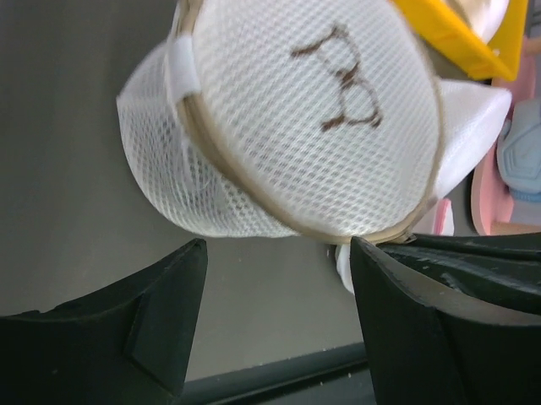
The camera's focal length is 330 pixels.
Operator: I'd like the distance from the camera to the point at (355, 89). (Unit: cm)
Robot: 16.7
Operator: In terms of depth, which comes first from the camera: the point at (40, 40) or the point at (324, 267)?
Robot: point at (40, 40)
Operator: Which one's nearer, the point at (347, 62) or the point at (214, 15)?
Robot: point at (214, 15)
Operator: Determine whether the point at (275, 34) is positioned farther from the camera than the point at (265, 283).
Robot: No.
